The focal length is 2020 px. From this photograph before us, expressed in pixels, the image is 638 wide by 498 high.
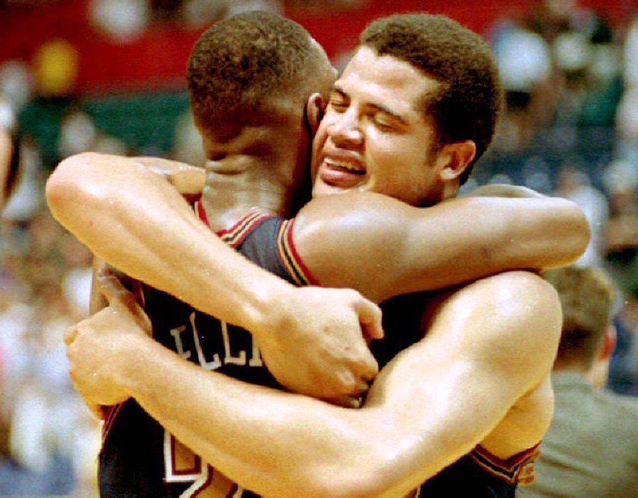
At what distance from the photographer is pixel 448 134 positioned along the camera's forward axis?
14.0 ft

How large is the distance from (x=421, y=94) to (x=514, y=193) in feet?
1.09

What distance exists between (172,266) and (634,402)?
3865 mm

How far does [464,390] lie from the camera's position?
3650mm

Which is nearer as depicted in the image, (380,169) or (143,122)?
(380,169)

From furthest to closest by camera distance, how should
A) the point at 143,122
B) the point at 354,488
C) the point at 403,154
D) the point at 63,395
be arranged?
the point at 143,122, the point at 63,395, the point at 403,154, the point at 354,488

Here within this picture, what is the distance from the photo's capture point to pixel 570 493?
6.90 meters

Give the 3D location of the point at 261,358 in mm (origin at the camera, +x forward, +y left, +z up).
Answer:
(3922, 111, -212)

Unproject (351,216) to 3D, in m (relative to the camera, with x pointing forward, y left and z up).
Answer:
(3.76, -0.06, 0.06)

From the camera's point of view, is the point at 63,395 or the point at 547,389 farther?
the point at 63,395

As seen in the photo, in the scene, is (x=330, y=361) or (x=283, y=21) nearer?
(x=330, y=361)

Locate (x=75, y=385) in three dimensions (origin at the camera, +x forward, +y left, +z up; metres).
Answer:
(4.14, 0.50, -0.28)

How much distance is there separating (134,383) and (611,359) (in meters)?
9.58

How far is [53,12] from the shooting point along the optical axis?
2557cm

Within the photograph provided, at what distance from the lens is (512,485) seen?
426 cm

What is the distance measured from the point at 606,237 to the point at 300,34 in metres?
10.1

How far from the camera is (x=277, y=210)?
4.23m

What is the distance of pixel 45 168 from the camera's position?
23.4m

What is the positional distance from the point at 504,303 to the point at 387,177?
506 mm

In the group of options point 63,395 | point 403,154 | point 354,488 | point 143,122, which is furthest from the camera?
point 143,122

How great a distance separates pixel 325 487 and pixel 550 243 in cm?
79

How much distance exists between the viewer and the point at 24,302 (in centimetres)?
1914

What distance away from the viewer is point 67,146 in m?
23.4
